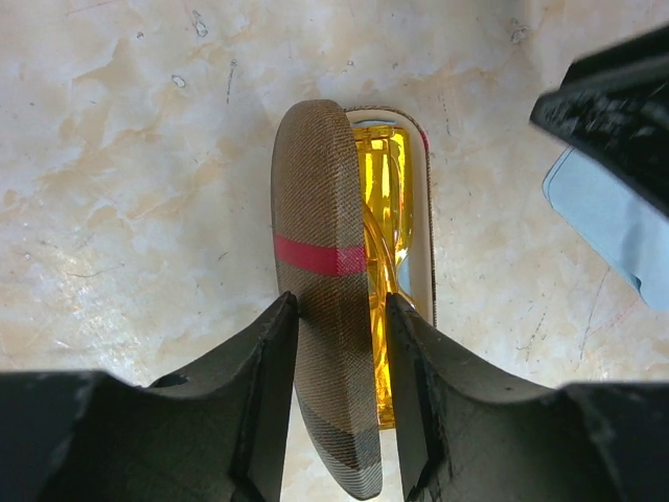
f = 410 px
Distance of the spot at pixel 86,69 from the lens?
From the viewpoint of this photo, the spot at pixel 86,69 is 0.169 m away.

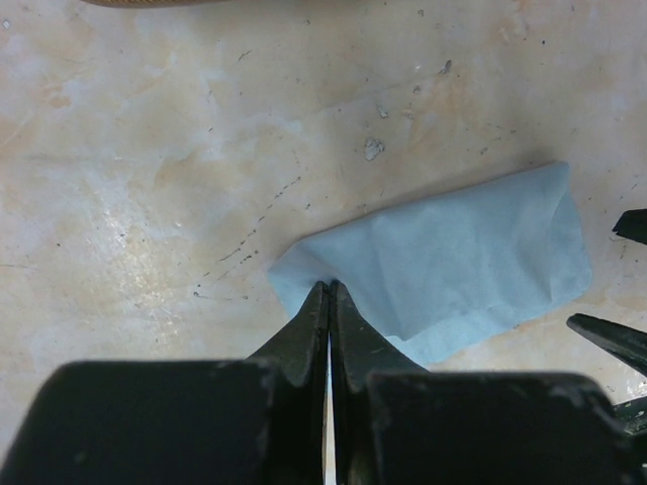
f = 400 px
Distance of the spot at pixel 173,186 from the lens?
From the viewpoint of this photo, the spot at pixel 173,186 is 0.159 m away.

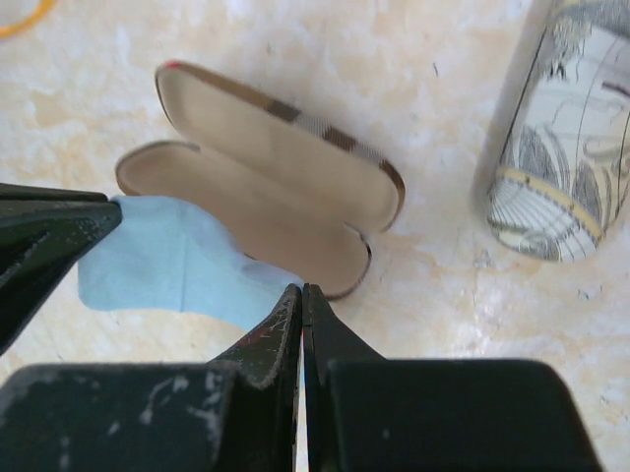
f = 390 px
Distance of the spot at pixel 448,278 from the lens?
From the viewpoint of this photo, the spot at pixel 448,278 is 0.233 m away.

